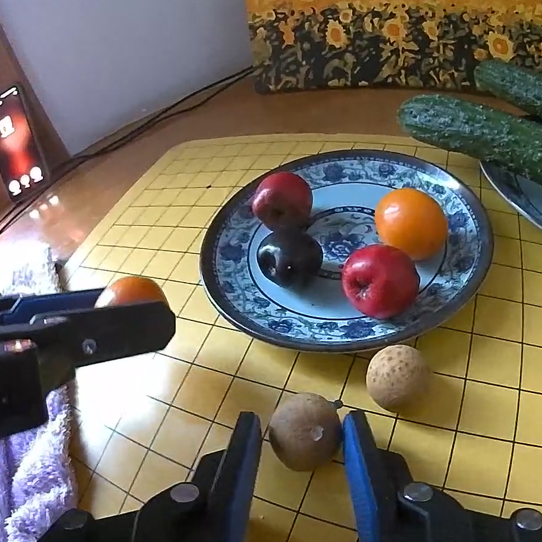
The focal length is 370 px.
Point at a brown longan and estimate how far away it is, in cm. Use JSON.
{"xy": [304, 439], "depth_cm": 11.3}
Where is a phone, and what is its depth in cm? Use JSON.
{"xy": [14, 142], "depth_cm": 34.1}
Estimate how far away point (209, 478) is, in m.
0.085
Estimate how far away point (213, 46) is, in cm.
39.1
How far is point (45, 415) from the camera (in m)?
0.065
